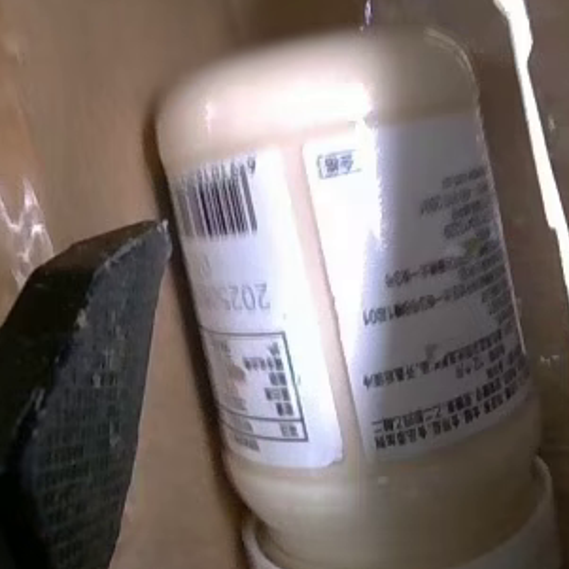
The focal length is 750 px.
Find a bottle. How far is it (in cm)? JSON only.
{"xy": [365, 327], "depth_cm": 11.0}
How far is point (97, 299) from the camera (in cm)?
7.6
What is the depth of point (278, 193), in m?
0.11
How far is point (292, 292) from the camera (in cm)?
11.1
